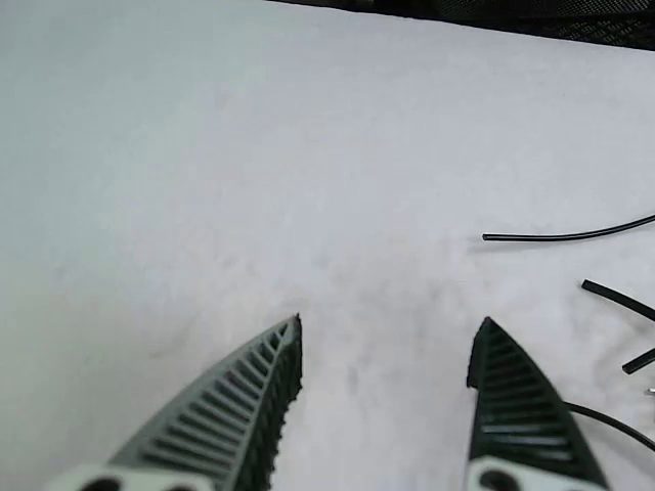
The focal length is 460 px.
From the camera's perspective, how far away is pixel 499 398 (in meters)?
0.098

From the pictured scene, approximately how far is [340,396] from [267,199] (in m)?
0.110

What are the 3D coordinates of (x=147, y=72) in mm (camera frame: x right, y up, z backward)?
(-111, 110, -308)

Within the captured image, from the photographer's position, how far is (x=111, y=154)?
0.270 m

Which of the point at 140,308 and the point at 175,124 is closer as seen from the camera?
the point at 140,308

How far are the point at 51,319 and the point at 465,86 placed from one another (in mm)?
267

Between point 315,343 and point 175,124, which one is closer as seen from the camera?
point 315,343

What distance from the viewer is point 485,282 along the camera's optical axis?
223 mm

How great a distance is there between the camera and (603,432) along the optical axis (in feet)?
0.612

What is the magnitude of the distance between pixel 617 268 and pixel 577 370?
60mm

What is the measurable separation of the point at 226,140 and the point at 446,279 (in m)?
0.148

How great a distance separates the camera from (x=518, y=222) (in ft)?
0.788

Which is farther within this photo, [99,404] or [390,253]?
[390,253]

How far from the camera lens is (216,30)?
0.330 metres

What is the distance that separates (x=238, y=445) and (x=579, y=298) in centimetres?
18.9

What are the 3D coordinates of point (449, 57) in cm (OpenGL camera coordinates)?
(8.9, 12.1, -31.3)

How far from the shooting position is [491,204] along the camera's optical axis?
247 millimetres

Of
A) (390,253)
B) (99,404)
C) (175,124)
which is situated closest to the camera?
(99,404)

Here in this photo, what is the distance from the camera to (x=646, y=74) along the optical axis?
304mm

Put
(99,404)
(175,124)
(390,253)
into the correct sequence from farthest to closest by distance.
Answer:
1. (175,124)
2. (390,253)
3. (99,404)

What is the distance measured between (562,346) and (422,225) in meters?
0.084

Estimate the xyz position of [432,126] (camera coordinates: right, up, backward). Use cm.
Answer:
(6.9, 6.8, -27.9)

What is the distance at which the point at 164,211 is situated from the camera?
248 mm
